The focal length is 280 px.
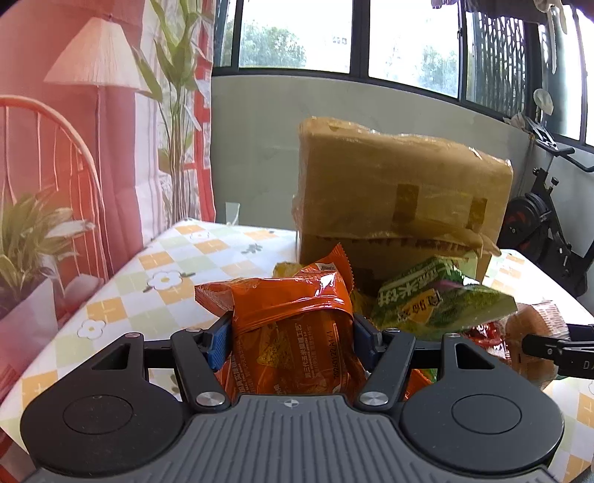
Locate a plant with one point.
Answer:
(33,238)

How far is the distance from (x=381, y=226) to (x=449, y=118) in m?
1.547

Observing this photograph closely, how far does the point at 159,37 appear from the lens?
40.4 cm

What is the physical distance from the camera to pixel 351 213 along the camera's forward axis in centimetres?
32.1

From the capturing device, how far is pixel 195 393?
0.201 feet

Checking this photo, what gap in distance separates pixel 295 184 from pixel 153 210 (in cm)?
106.1

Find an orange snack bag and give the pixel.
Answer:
(294, 334)

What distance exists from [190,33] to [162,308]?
66.7 cm

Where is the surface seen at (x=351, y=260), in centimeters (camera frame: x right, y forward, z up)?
(7.6, 35.0, -1.0)

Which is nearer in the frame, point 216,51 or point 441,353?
point 441,353

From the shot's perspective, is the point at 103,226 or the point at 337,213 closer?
the point at 337,213

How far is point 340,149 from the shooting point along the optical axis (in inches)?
11.36

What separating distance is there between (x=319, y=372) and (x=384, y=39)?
1869 millimetres

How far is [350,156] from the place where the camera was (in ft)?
0.956

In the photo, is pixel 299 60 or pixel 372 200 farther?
pixel 299 60

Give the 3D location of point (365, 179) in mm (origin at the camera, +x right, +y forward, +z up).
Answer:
(84, 301, 83)

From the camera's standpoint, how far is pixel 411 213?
31.5 cm

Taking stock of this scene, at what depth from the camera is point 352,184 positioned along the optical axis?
0.305 metres

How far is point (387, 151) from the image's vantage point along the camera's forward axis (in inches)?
11.20
